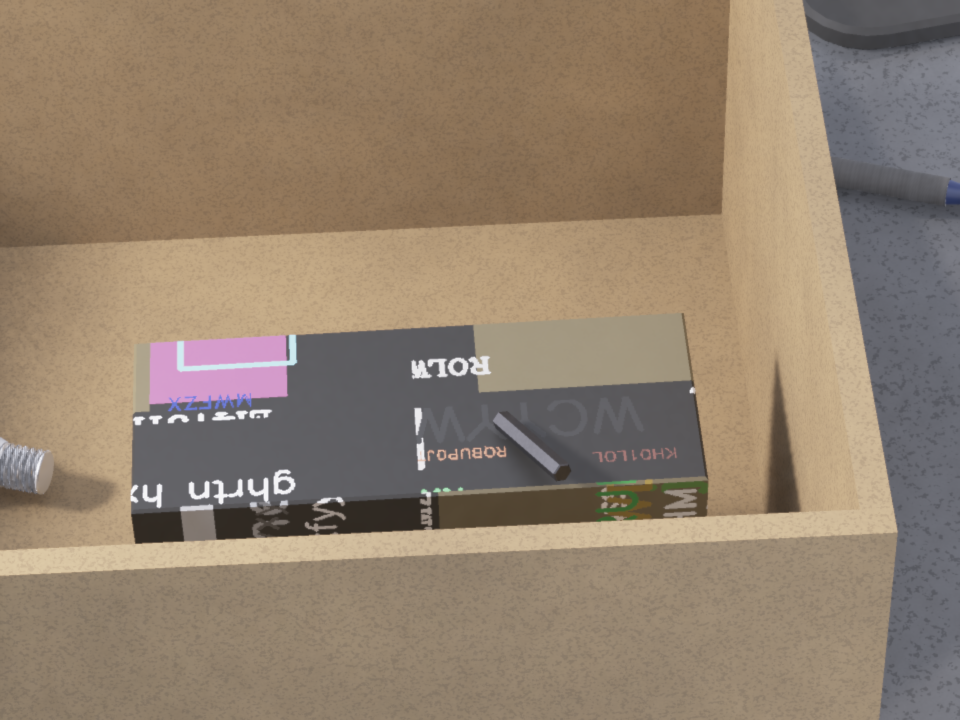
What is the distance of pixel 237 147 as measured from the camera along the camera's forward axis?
1075 millimetres

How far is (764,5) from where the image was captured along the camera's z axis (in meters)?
0.943

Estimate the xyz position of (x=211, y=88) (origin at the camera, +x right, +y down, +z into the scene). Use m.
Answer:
(-0.084, -0.085, 1.058)

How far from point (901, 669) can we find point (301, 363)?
197mm

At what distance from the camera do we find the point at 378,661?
80.5cm

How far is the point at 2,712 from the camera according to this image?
0.812m

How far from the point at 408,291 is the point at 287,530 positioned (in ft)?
0.645

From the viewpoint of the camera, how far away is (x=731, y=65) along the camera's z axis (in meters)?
1.048

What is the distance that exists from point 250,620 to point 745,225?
290mm

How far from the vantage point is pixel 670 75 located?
1062 mm

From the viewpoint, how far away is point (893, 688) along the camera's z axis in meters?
0.967

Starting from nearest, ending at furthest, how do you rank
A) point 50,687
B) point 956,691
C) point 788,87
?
point 50,687 < point 788,87 < point 956,691

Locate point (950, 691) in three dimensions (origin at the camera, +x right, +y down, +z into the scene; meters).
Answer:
(0.135, 0.095, 0.965)

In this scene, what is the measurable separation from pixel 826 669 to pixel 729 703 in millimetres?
26

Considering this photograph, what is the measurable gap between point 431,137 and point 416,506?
0.211 meters

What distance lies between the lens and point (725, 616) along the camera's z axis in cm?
79.9

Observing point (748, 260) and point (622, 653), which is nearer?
point (622, 653)

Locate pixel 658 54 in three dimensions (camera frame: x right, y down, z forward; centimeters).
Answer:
(5.6, -9.6, 105.6)

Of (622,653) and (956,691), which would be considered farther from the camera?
(956,691)

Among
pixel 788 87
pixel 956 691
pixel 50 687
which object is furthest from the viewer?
pixel 956 691

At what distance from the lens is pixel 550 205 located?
43.28 inches

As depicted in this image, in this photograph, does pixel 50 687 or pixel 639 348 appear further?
pixel 639 348

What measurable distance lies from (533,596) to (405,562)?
0.108 ft
